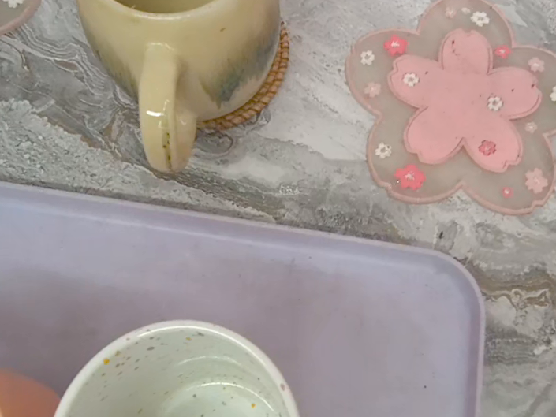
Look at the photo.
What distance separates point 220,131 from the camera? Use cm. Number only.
34.9
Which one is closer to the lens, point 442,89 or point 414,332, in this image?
point 414,332
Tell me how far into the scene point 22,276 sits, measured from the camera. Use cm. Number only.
31.2
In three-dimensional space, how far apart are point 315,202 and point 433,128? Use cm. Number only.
8.9
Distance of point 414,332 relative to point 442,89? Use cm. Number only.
15.4
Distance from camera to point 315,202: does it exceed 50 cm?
No
